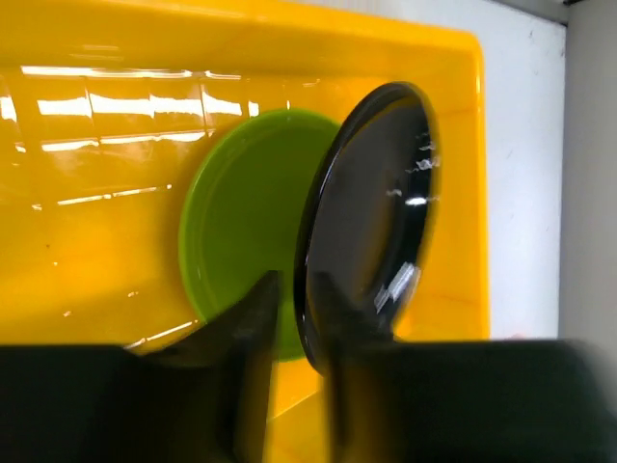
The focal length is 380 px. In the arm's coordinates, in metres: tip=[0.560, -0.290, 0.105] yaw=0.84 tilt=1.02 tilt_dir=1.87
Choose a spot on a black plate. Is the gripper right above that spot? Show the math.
Black plate: pixel (367, 204)
Where the gripper would land: (217, 260)
Offset right in the image ≈ 0.044 m
Offset up in the image ≈ 0.029 m
Image right, in the arm's axes = (cos(yaw), sin(yaw)) = (cos(0.84), sin(0.84)) = (0.667, 0.745)
Image up, in the arm's axes = (-sin(yaw), cos(yaw)) = (-0.745, 0.667)
Move = offset right × image right + offset up × image up = 0.044 × (0.667, 0.745) + 0.029 × (-0.745, 0.667) = (0.008, 0.052) m
Goal = tip + move = (0.560, -0.290) + (0.008, 0.052) = (0.568, -0.238) m
Distance to move = √(0.008² + 0.052²) = 0.053 m
Lined up (within 0.02 m)? 0.053 ≥ 0.02, so no
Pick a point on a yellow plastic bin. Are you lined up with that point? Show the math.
Yellow plastic bin: pixel (119, 92)
Where the gripper would land: (217, 260)
Offset right in the image ≈ -0.047 m
Offset up in the image ≈ 0.080 m
Image right, in the arm's axes = (cos(yaw), sin(yaw)) = (cos(0.84), sin(0.84)) = (0.667, 0.745)
Image up, in the arm's axes = (-sin(yaw), cos(yaw)) = (-0.745, 0.667)
Move = offset right × image right + offset up × image up = -0.047 × (0.667, 0.745) + 0.080 × (-0.745, 0.667) = (-0.091, 0.018) m
Goal = tip + move = (0.560, -0.290) + (-0.091, 0.018) = (0.469, -0.272) m
Distance to move = √((-0.091)² + 0.018²) = 0.093 m
Lined up (within 0.02 m)? 0.093 ≥ 0.02, so no
